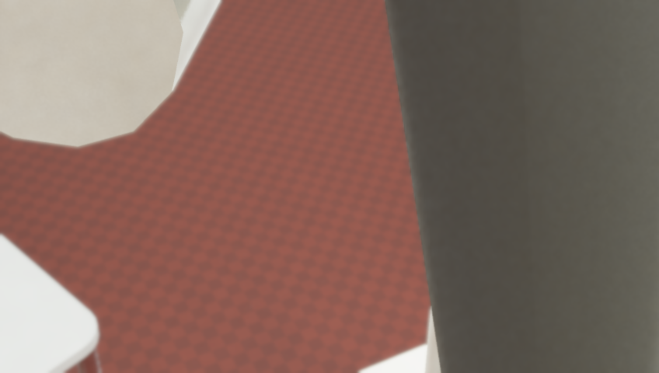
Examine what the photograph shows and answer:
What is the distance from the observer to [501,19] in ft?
0.526

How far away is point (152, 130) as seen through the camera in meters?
2.219

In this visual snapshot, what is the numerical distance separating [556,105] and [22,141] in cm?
215.1

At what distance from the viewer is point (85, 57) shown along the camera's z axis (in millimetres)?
225

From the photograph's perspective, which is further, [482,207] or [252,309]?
[252,309]

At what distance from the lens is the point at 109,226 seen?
1946 mm

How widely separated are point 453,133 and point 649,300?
0.071 m

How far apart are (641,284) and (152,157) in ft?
6.551

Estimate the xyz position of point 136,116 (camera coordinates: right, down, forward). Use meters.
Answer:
(-0.052, -0.019, 0.235)

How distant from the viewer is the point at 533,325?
209mm

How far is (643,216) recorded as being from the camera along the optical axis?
19.3cm

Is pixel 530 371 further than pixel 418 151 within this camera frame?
Yes

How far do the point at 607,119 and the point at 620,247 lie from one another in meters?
0.037

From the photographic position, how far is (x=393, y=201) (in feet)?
6.713

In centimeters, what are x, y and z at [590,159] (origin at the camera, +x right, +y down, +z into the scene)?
(5.3, -0.5, 17.8)

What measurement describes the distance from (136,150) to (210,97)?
28.5 centimetres

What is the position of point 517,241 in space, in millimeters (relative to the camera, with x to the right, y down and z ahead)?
(42, 12, 194)

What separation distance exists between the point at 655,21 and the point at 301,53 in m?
2.391

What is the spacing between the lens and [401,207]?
6.662 ft

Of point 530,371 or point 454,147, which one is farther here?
point 530,371

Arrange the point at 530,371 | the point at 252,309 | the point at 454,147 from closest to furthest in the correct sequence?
1. the point at 454,147
2. the point at 530,371
3. the point at 252,309

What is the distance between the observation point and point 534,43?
0.530ft

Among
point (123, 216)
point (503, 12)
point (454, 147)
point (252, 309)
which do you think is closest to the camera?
point (503, 12)
